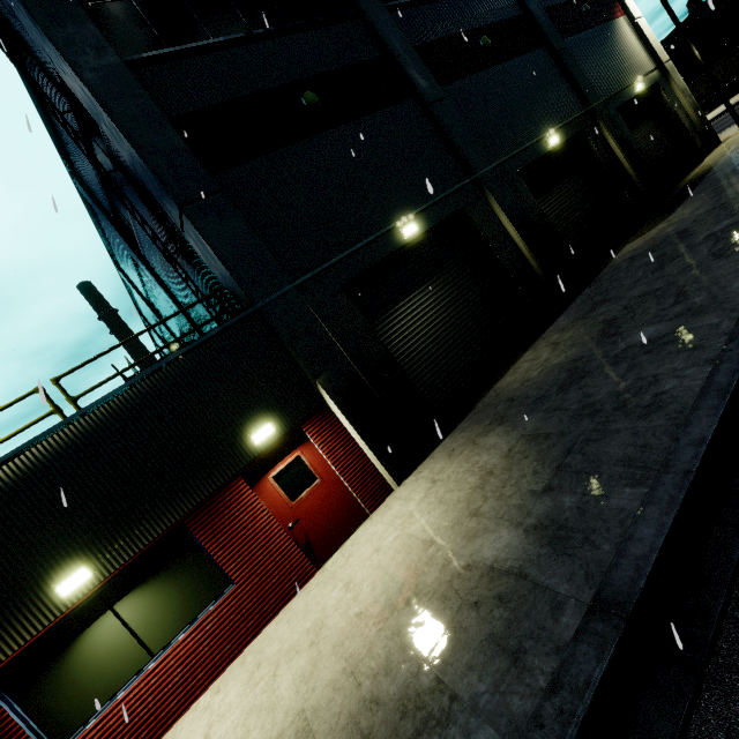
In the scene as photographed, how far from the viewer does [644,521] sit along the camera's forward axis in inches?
140

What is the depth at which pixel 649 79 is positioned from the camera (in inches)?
694

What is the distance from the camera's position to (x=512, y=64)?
44.2 feet

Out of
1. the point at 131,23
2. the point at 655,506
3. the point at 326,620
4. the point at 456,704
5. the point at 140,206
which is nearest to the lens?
the point at 456,704

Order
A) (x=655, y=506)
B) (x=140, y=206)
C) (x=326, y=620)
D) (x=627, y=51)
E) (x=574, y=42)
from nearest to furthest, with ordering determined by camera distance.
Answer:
(x=655, y=506) → (x=326, y=620) → (x=140, y=206) → (x=574, y=42) → (x=627, y=51)

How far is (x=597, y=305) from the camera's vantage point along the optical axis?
9844 mm

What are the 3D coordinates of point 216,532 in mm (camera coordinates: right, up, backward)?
(-2795, -2985, -6750)

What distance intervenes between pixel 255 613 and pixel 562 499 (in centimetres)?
571

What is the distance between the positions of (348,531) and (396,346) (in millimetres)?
4477

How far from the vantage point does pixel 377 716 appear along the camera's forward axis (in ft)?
12.0

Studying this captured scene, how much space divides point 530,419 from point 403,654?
438 cm

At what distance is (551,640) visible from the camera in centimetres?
320

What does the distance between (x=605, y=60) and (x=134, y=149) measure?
1981 cm

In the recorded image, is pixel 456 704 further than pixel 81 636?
No

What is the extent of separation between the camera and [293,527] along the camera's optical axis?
7.39m

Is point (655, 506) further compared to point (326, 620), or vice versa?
point (326, 620)

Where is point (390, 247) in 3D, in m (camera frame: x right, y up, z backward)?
(0.56, 3.17, -9.62)

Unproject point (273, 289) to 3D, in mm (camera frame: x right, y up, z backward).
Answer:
(-2065, 1719, -7914)

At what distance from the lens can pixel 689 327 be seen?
6.02 m

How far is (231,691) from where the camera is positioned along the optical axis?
561 centimetres

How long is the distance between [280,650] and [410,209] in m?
10.1

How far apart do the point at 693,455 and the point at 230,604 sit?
7.27 metres

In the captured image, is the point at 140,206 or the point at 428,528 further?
the point at 140,206
